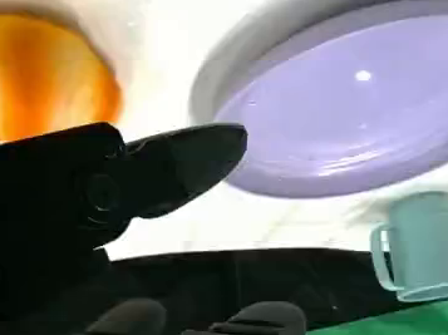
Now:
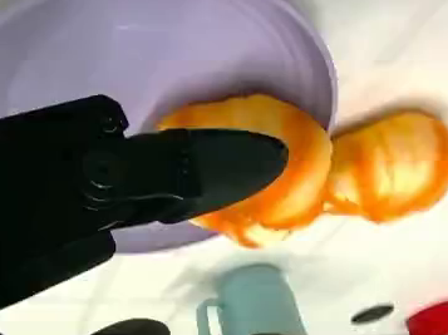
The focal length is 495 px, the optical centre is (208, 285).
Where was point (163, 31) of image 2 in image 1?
[393, 39]
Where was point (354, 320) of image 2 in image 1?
out of view
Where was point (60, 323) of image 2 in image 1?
[247, 239]
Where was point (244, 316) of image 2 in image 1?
[412, 238]
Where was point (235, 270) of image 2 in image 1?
[406, 198]
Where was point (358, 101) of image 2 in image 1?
out of view
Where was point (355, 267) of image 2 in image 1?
out of view
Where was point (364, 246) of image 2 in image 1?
out of view
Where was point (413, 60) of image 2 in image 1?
out of view
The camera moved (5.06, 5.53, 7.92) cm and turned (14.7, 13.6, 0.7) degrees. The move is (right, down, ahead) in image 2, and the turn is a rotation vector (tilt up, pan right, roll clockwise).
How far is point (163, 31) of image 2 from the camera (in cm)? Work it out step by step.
Match in image 1: (393, 39)
Lens distortion: small
Without the rotation = (393, 39) rotated by (-14.7, -13.6, -0.7) degrees = (256, 190)
Parallax in y = 190 - 31 = 159 px
Pixels from centre = 190 - 285 = -95 px
Depth = (focal length * move down - pixels from centre * move ahead) / parallax = (495 * 5.53 - (-95) * 7.92) / 159 = (2737.35 - (-752.4)) / 159 = 3489.75 / 159 = 21.9 cm
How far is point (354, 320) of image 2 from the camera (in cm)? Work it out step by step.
Match in image 1: out of view, so can't triangulate
Depth ≈ 64.4 cm
